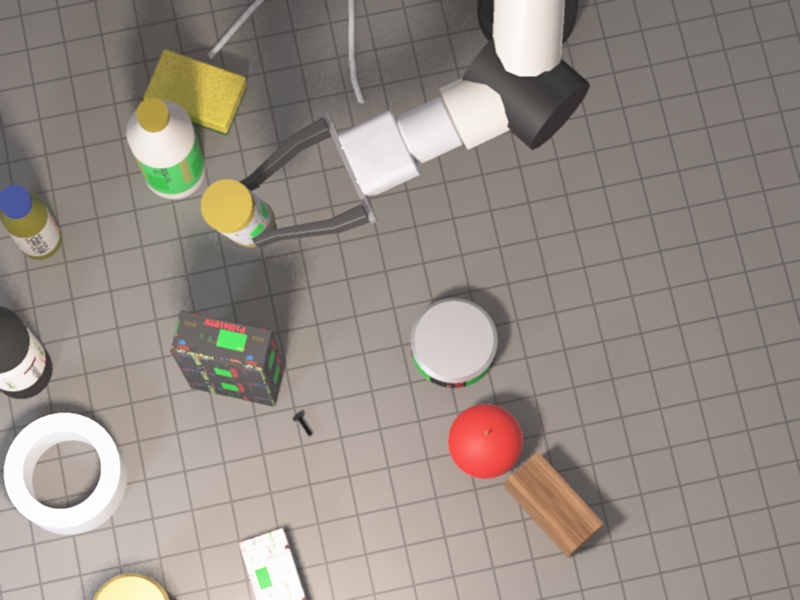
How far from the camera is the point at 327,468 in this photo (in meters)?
1.93

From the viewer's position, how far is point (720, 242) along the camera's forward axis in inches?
77.95

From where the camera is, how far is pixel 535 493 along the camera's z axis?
6.161 feet

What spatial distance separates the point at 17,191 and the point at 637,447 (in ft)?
2.12

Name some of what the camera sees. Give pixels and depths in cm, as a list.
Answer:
- box (228,358): 178.8 cm
- can (453,343): 192.1 cm

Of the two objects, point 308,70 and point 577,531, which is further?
point 308,70

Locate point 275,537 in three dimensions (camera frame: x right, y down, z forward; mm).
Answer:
(-118, 226, 1872)

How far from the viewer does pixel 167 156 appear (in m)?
1.88

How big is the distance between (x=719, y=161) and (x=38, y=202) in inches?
26.84

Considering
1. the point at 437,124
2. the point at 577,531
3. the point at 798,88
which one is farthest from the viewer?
the point at 798,88

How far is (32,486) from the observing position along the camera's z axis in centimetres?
192.6

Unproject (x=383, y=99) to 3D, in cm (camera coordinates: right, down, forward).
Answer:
(-1.7, -20.6, 202.3)

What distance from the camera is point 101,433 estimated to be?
1.89 metres

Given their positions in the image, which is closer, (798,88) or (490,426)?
(490,426)

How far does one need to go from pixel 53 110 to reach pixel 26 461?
373 millimetres

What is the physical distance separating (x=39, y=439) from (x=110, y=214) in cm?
25.0

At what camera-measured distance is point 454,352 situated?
191.9 centimetres

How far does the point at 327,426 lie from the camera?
1938 mm
